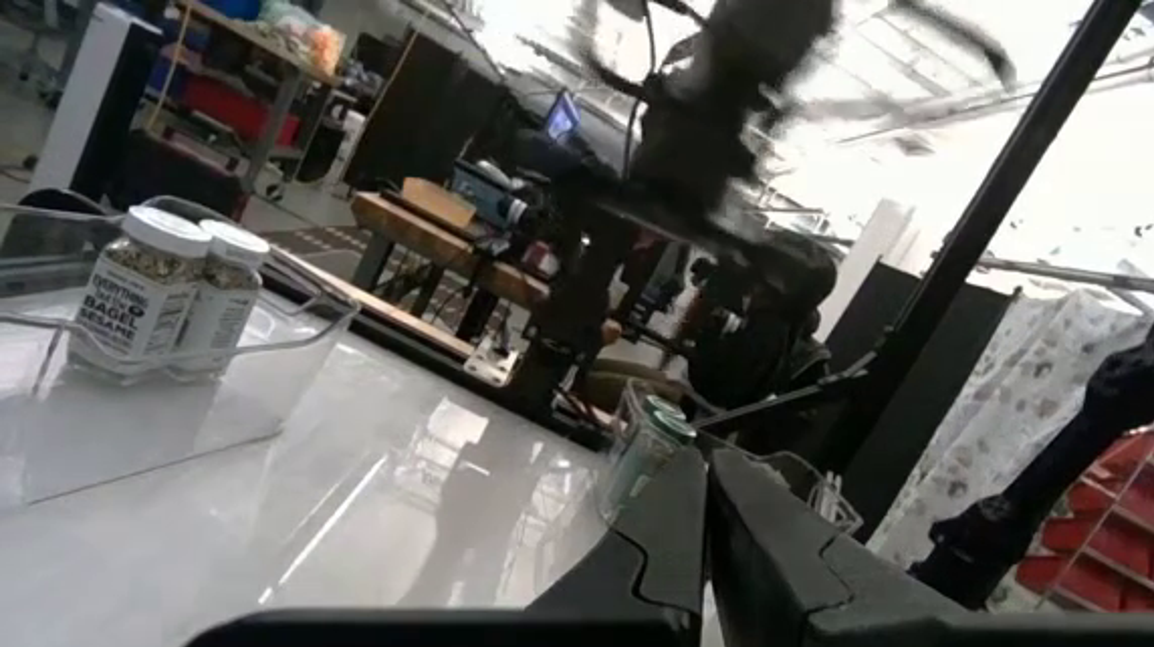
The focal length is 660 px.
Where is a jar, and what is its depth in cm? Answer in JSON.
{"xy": [146, 275], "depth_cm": 41.4}
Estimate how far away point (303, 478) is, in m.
0.44
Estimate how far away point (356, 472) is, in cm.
48.3
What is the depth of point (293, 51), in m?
3.71
